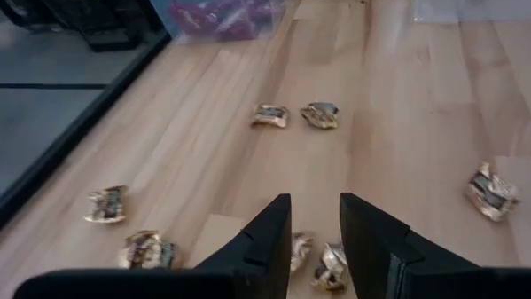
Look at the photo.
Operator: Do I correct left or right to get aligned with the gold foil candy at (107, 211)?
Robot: left
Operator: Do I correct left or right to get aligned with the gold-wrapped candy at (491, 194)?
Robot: right
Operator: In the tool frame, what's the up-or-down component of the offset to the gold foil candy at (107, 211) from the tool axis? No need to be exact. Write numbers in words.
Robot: four inches down
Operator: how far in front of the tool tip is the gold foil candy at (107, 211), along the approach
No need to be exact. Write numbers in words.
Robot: seven inches
